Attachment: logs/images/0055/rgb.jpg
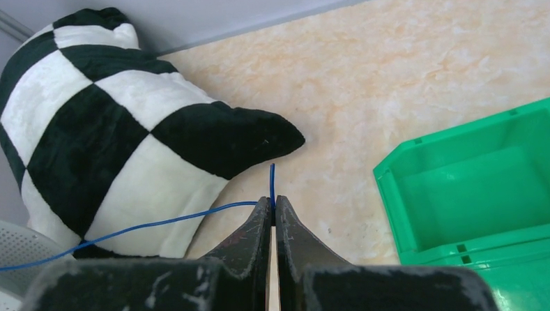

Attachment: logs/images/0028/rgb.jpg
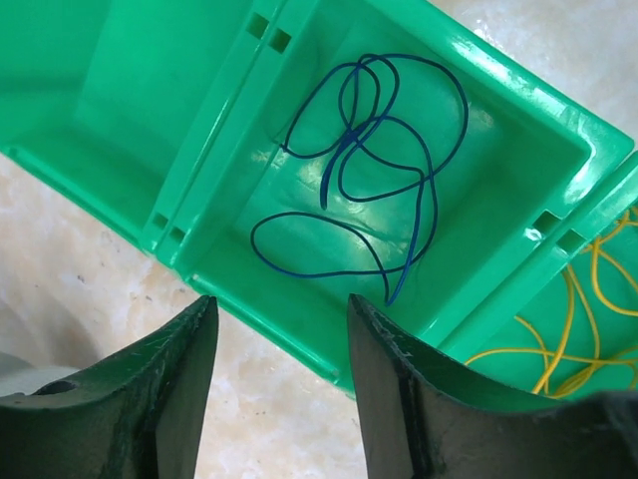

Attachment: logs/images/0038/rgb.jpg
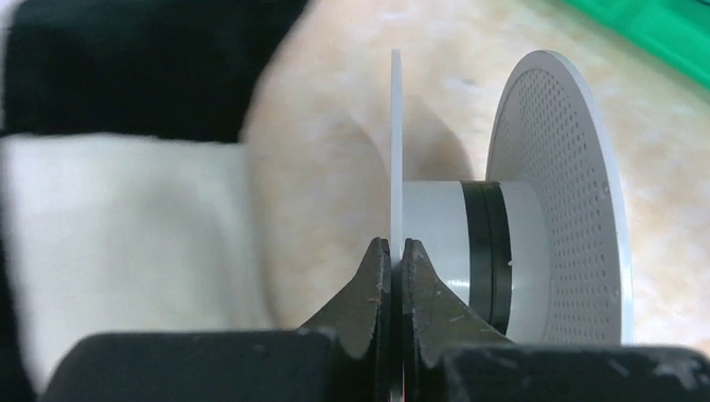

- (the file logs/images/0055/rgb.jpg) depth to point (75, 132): 405 millimeters
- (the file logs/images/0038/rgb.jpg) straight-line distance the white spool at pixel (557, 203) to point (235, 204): 174 millimeters
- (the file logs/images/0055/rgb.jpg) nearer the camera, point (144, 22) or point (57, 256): point (57, 256)
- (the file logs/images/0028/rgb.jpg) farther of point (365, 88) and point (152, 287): point (152, 287)
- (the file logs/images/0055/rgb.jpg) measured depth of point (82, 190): 381 millimeters
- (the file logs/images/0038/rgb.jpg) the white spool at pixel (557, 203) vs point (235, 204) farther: point (235, 204)
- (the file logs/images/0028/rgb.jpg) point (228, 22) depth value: 225 millimeters
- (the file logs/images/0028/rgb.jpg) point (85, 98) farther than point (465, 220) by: 38 millimeters
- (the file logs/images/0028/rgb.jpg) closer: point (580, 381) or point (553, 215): point (553, 215)
